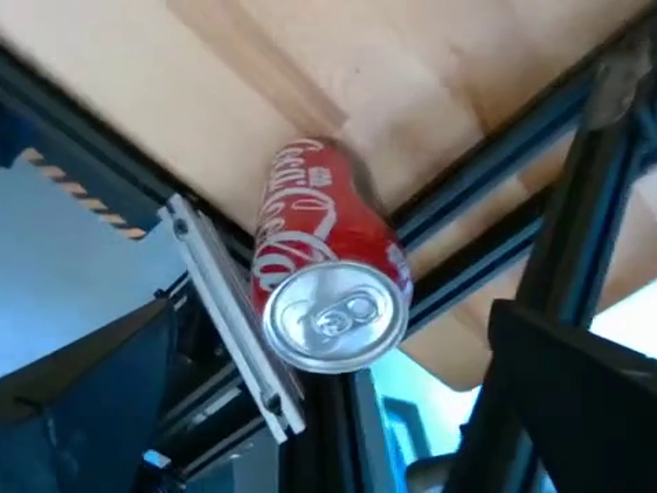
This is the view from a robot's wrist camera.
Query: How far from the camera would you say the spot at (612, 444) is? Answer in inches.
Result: 3.0 inches
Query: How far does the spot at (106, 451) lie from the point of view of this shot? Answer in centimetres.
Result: 7.0 centimetres
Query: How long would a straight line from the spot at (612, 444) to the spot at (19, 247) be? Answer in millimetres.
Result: 1417 millimetres
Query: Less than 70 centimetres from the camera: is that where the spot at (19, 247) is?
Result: no
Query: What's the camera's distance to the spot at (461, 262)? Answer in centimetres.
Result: 29.9 centimetres
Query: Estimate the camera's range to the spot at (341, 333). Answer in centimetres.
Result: 17.7 centimetres
